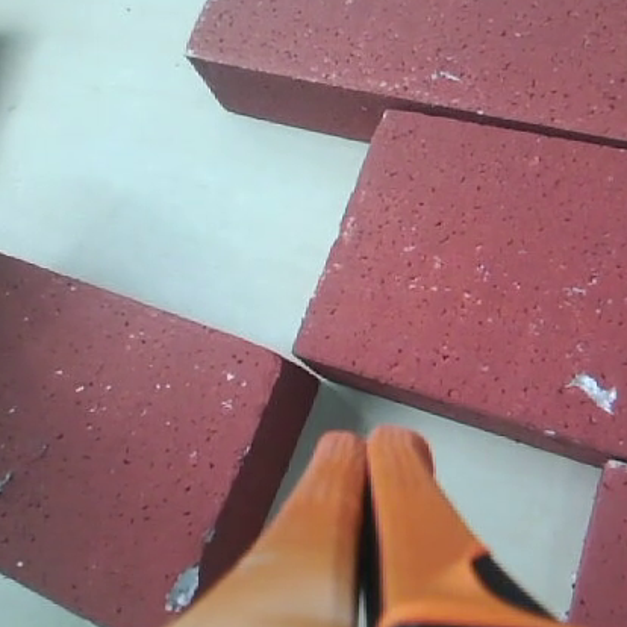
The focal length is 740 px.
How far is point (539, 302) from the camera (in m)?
0.286
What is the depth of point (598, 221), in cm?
29.1
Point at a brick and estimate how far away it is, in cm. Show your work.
Location: (84, 433)
Opposite edges: (7, 575), (108, 293)
Size in pixels = √((108 - 7)² + (575 - 293)²) = 300 px
Physical size ≈ 11.8 cm
Depth = focal length · physical size / size in pixels = 740 · 11.8 / 300 = 29.1 cm
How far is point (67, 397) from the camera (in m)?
0.315
